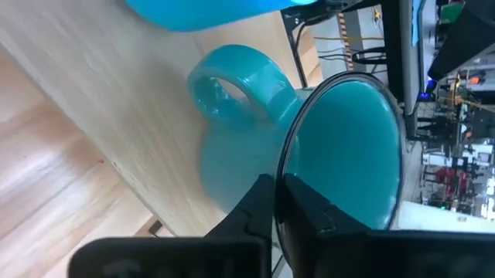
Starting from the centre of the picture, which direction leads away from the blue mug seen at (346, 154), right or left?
left
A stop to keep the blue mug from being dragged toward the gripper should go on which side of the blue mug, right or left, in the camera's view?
left
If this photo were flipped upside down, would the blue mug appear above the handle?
yes
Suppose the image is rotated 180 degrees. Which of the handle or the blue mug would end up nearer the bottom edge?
the handle
